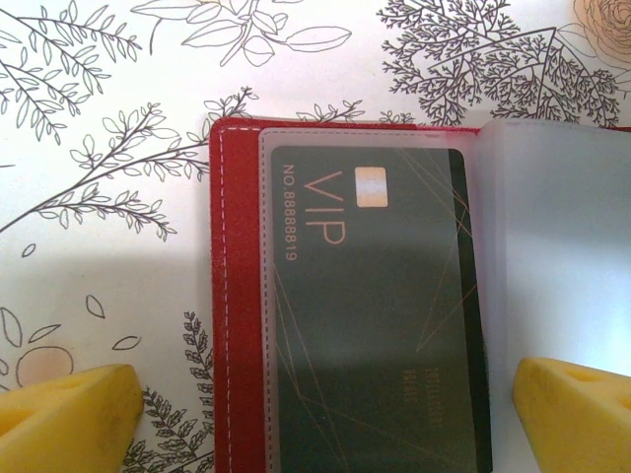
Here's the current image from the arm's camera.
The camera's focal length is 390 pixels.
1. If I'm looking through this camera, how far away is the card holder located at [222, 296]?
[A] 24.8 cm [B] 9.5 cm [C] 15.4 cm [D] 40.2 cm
B
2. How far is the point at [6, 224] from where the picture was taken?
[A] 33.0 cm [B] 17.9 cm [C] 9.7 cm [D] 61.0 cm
C
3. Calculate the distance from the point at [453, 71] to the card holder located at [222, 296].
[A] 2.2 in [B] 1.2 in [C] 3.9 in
C
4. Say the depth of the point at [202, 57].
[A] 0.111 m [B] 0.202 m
A
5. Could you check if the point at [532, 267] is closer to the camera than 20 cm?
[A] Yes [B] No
A
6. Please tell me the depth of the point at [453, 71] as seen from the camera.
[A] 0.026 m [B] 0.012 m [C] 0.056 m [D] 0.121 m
D
